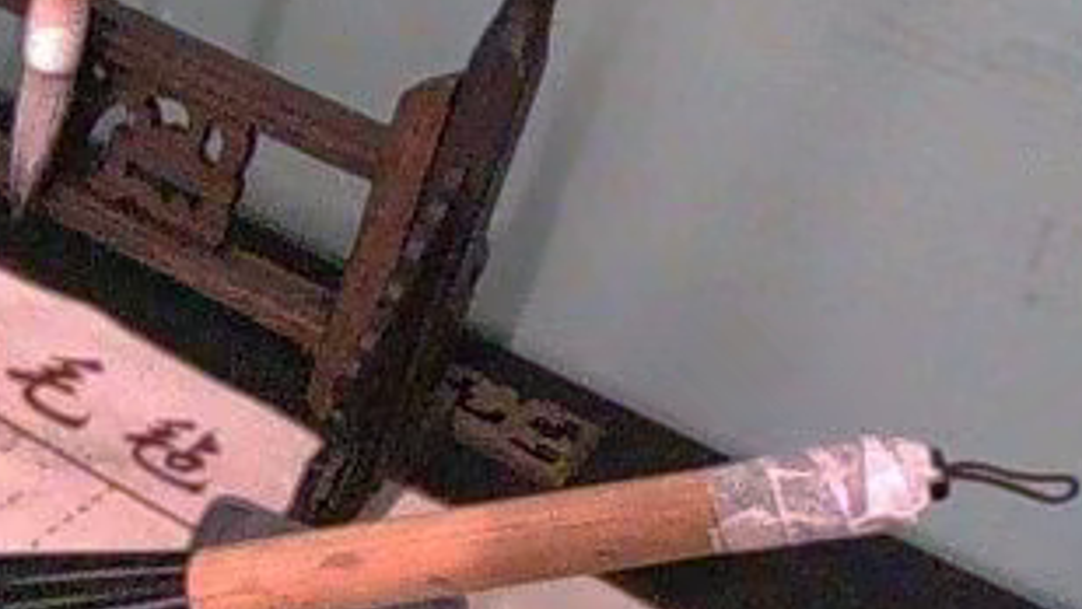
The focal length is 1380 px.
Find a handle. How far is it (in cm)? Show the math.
Location: (870, 484)
Edge pixels: (186, 590), (941, 475)
Span in the image = sqrt((941 - 186)^2 + (590 - 475)^2) = 764 px
Physical span ≈ 11.6 cm
Distance from the camera = focal length * physical span / span in the image = 1380 * 11.6 / 764 = 21.0 cm
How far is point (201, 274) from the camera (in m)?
0.329
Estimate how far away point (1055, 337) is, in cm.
41.8
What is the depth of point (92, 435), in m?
0.346
